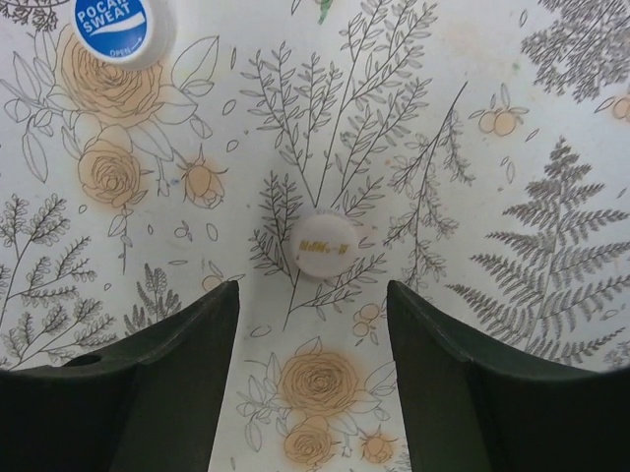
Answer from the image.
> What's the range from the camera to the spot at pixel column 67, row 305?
18.1cm
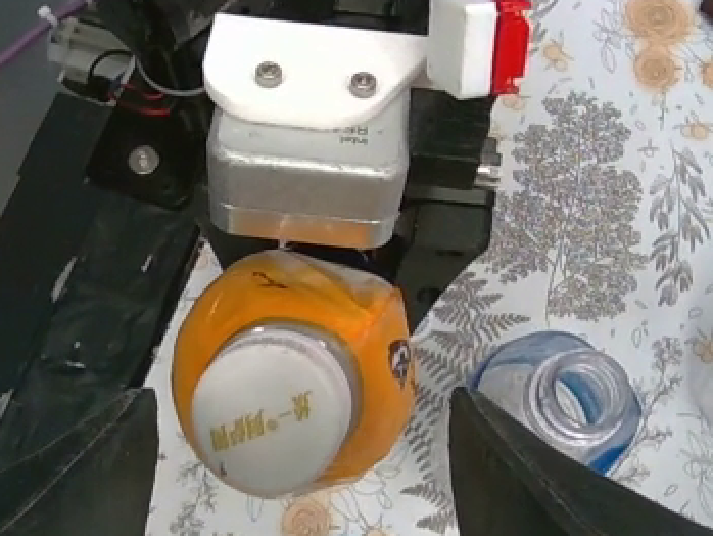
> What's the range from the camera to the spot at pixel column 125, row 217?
49.6cm
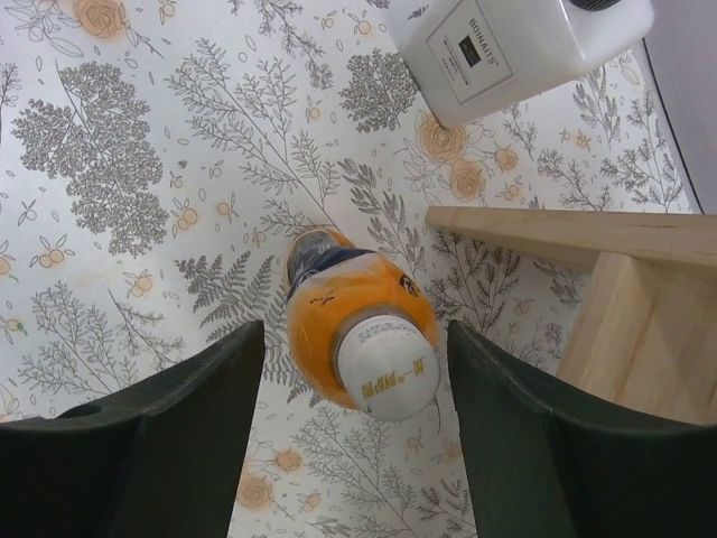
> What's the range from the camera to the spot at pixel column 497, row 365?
10.0cm
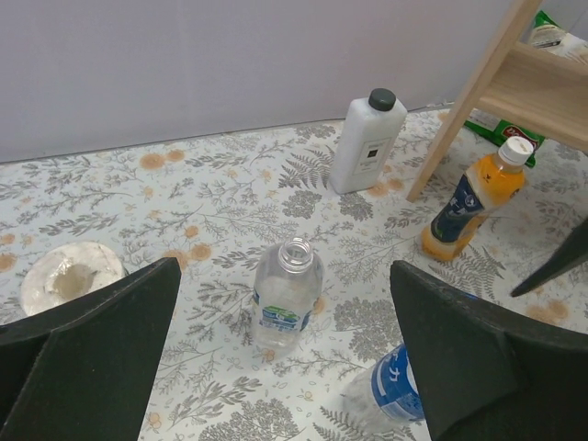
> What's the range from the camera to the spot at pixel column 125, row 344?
10.2cm
